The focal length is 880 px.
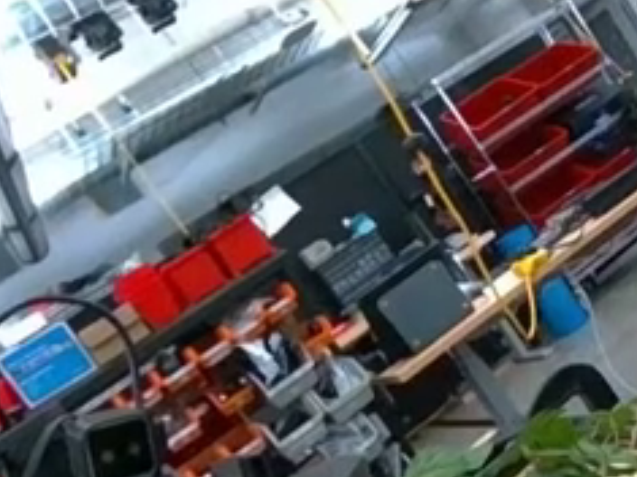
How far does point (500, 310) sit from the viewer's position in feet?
8.094

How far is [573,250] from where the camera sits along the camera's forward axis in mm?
2520

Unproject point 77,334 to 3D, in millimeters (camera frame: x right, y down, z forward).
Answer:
(-588, 253, 2394)

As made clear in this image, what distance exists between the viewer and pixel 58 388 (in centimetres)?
232.7

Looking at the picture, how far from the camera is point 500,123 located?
5.359 meters

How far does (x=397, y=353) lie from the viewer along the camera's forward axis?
2546 mm

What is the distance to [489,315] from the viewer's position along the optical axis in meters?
2.435

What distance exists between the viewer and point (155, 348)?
239.2 centimetres

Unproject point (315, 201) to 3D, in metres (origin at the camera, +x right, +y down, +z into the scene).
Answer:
(0.014, -0.206, 5.345)

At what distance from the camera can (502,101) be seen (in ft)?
17.646

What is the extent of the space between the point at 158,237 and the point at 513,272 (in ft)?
10.272

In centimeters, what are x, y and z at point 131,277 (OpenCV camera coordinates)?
(-46.2, 11.1, 243.3)

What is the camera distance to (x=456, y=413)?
475.4cm

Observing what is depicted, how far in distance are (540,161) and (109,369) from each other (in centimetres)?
368.6

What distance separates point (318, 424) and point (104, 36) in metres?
3.097
